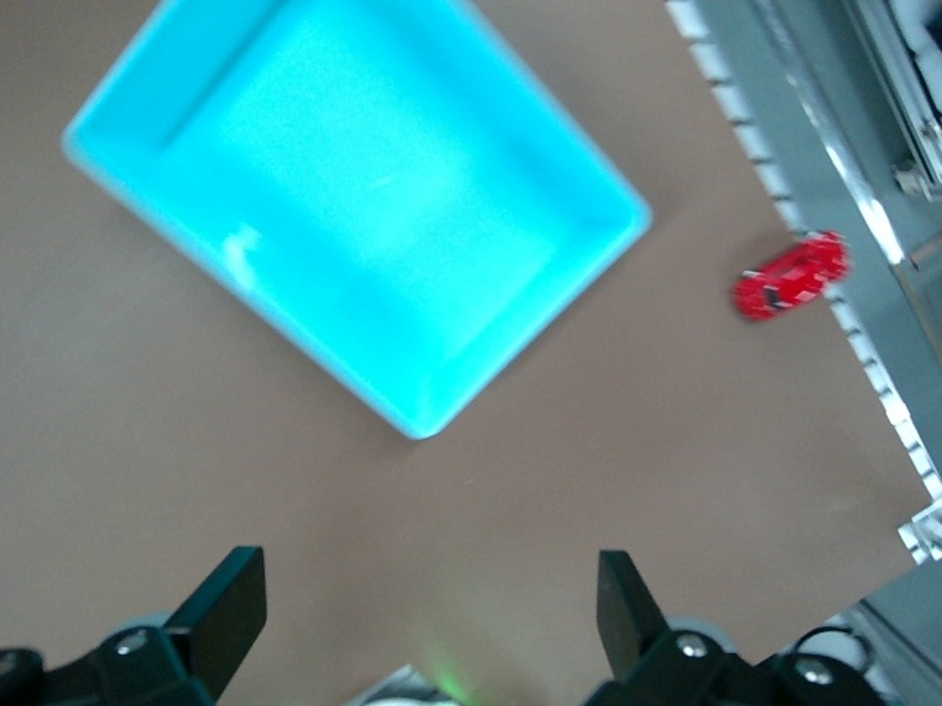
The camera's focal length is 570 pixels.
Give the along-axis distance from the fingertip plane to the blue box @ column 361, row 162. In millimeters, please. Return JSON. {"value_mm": 339}
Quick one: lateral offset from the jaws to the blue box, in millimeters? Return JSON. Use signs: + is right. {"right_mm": -82}
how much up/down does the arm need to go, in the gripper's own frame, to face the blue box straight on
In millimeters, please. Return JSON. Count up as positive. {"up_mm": 185}
